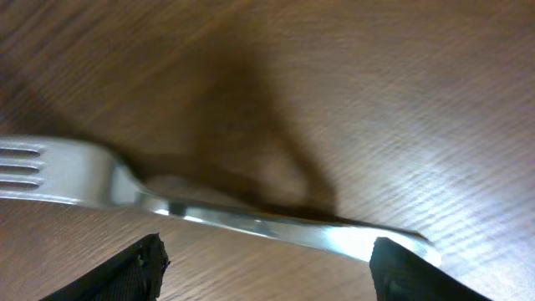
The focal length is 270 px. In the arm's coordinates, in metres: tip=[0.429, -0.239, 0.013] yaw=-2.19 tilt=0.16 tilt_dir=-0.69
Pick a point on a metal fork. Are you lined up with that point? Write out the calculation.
Metal fork: at (56, 170)
Where the gripper would land: (264, 219)
Error right in the image ≈ -0.079 m
Error up in the image ≈ 0.023 m
Image right, in the arm's axes = (cos(yaw), sin(yaw)) = (cos(-2.19), sin(-2.19)) = (-0.580, -0.814)
Image up, in the arm's axes = (-sin(yaw), cos(yaw)) = (0.814, -0.580)
Move = error right · image right + error up · image up = -0.079 · (-0.580, -0.814) + 0.023 · (0.814, -0.580) = (0.065, 0.051) m
Target = tip + move = (0.429, -0.239) + (0.065, 0.051) = (0.494, -0.188) m
Length of the move = √(0.065² + 0.051²) = 0.083 m
Lined up (within 0.02 m)? 0.083 ≥ 0.02, so no
